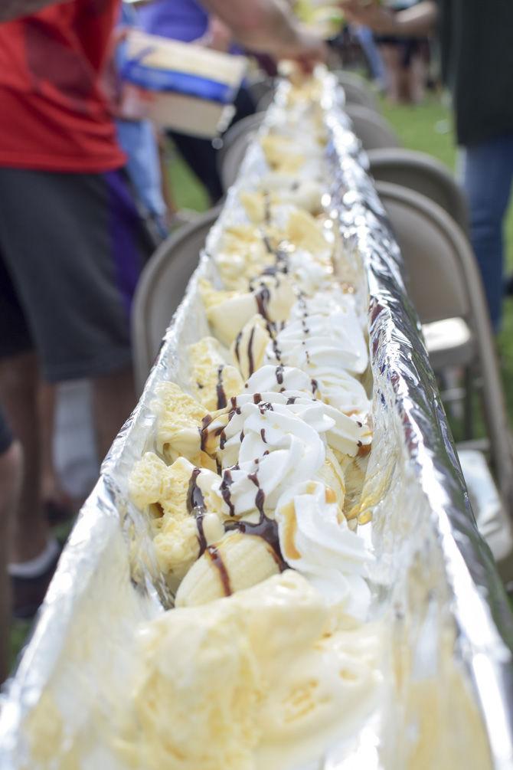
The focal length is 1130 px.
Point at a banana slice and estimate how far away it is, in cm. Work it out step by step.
Pixel: (227, 569)
Edge pixels: (176, 596), (271, 547)
Apparent span = sqrt((271 - 176)**2 + (596 - 547)**2) = 107 px
Physical span ~ 5.0 cm
Depth = focal length * physical span / apparent span = 1130 * 5.0 / 107 = 52.8 cm
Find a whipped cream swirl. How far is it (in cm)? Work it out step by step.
Pixel: (278, 447)
Edge pixels: (217, 488), (341, 413)
Apparent span = sqrt((341 - 217)**2 + (488 - 413)**2) = 145 px
Physical span ~ 7.5 cm
Depth = focal length * physical span / apparent span = 1130 * 7.5 / 145 = 58.4 cm
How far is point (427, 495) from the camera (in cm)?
50.1
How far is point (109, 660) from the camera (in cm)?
48.6
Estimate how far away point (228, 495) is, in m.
0.559
